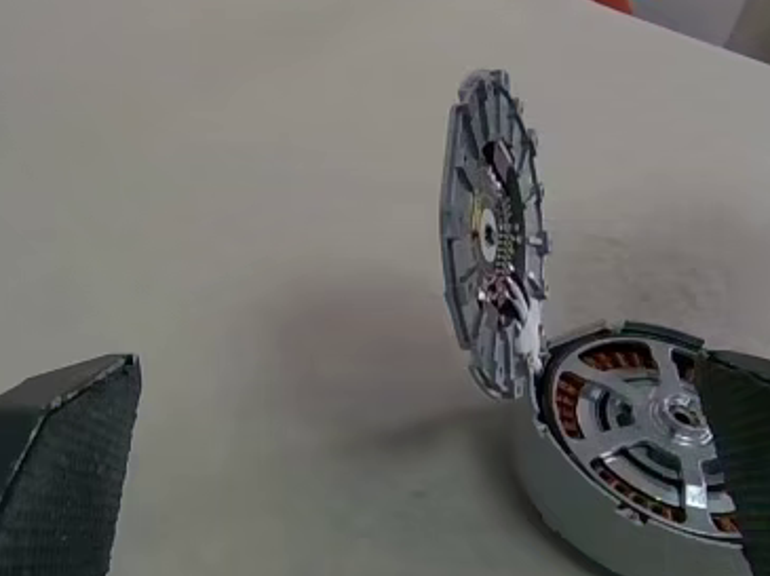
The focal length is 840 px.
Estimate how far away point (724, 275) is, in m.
0.367
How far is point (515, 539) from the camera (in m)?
0.235
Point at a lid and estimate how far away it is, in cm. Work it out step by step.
Position in the image: (496, 243)
Opposite edges: (495, 72), (495, 395)
Size in the image = 395 - 72 = 323 px
True size ≈ 8.3 cm
Depth = focal length × true size / size in the image = 840 × 8.3 / 323 = 21.6 cm
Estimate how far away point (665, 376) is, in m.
0.258
